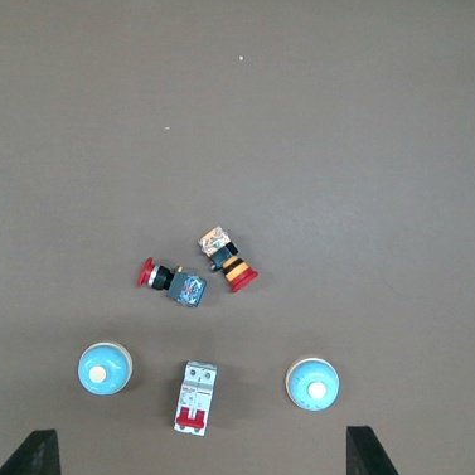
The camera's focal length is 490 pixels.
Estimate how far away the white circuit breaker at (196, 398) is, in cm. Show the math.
Physical size: about 3.5 cm
Opposite edges: (179, 395), (210, 401)
Apparent size = sqrt((210 - 179)^2 + (401 - 395)^2) = 32 px
Depth = focal length * physical size / apparent size = 490 * 3.5 / 32 = 53.6 cm
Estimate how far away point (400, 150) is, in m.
0.610
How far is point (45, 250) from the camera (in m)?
0.607
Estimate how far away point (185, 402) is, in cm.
54.0
